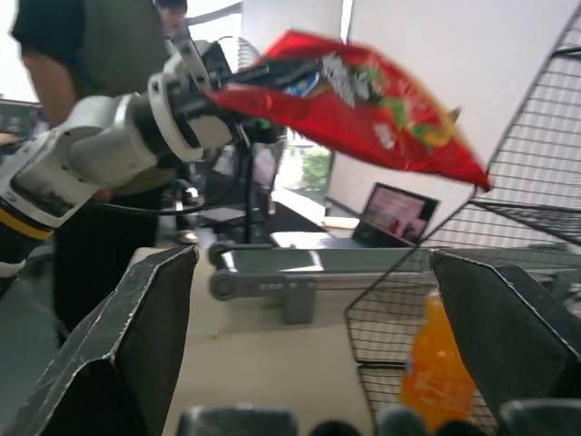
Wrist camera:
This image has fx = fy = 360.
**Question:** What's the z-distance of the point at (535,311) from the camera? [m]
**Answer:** ~0.066 m

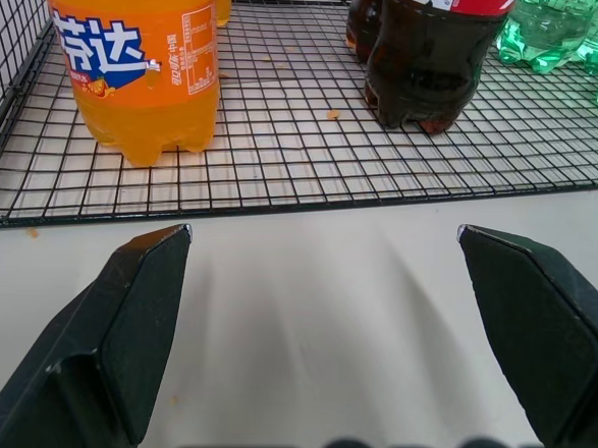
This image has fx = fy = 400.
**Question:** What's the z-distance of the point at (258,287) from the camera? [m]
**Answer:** ~0.156 m

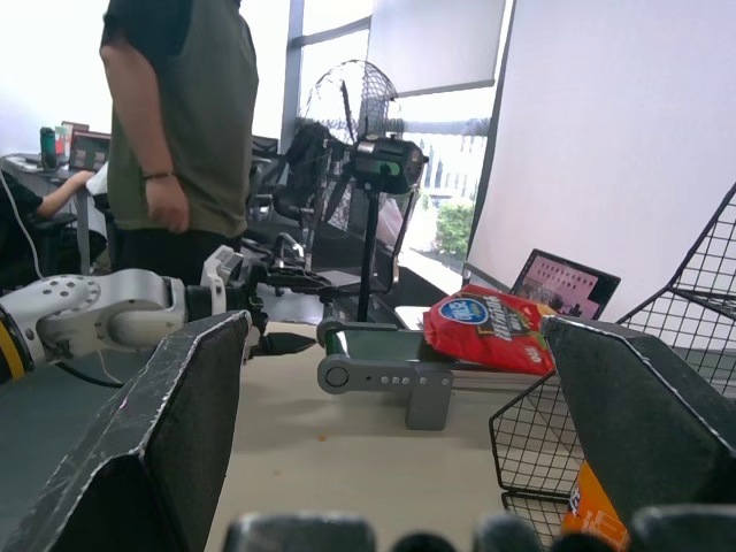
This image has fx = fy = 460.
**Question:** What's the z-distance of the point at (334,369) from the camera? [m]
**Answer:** ~0.435 m

